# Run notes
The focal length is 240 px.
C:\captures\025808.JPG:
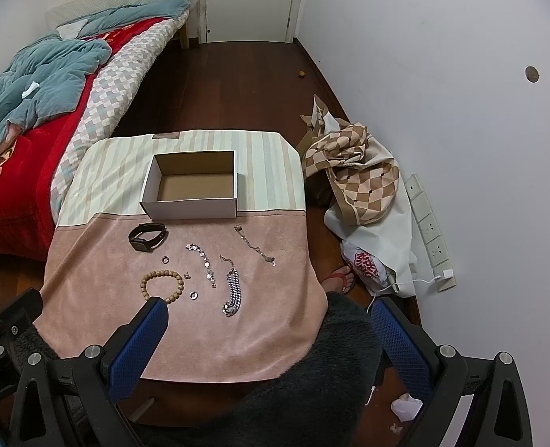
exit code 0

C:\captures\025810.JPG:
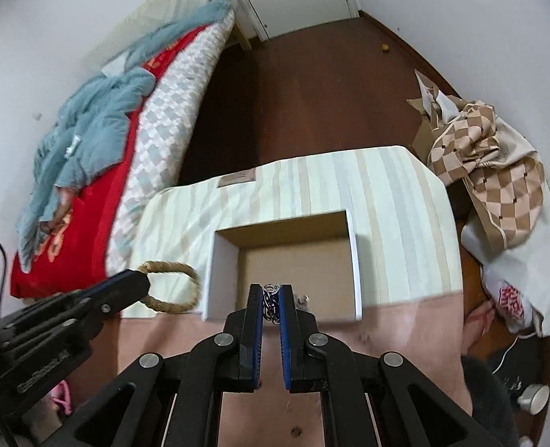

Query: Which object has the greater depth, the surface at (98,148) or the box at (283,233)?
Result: The surface at (98,148) is farther.
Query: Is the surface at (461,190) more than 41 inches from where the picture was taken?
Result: no
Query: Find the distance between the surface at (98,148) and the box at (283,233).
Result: About 26.0 inches, straight-line.
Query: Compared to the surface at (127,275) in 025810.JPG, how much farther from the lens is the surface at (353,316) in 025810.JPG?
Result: Close to 5.5 inches.
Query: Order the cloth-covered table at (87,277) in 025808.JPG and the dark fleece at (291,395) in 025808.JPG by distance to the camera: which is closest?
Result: The dark fleece is nearer.
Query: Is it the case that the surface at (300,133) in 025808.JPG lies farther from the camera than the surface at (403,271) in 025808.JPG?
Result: yes
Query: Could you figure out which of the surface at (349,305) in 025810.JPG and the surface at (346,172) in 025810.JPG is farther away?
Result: Farther: the surface at (346,172) in 025810.JPG
